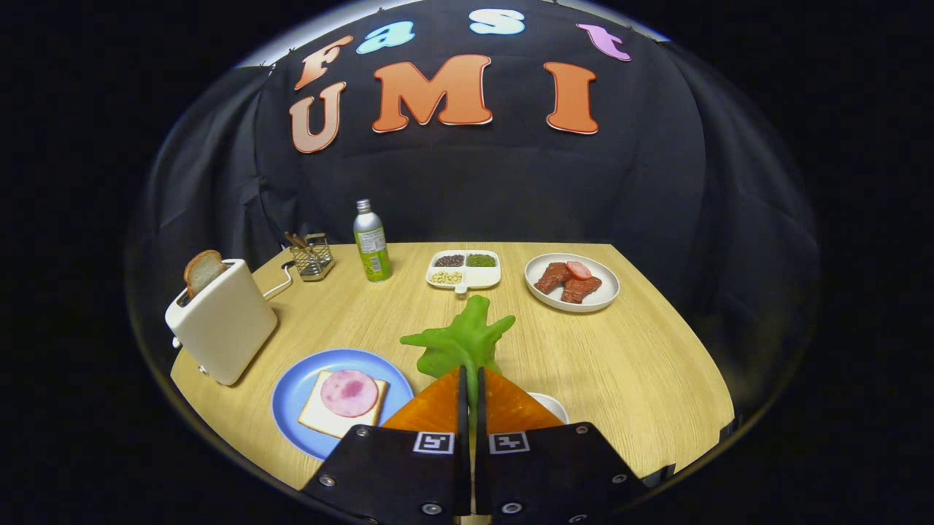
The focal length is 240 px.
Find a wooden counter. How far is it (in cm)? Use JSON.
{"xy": [642, 357], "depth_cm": 28.0}
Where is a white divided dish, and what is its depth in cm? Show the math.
Position in the image: (465, 268)
Edges: (426, 273), (501, 270)
Span in the image = sqrt((501 - 426)^2 + (273 - 270)^2) = 75 px
True span: about 16.3 cm
Depth = focal length * true span / span in the image = 240 * 16.3 / 75 = 52.2 cm
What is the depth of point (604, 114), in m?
0.46
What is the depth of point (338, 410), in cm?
19.5
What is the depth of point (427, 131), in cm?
56.9
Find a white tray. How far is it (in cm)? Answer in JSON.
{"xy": [553, 405], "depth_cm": 22.4}
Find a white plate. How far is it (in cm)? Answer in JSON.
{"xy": [603, 290], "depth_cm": 43.8}
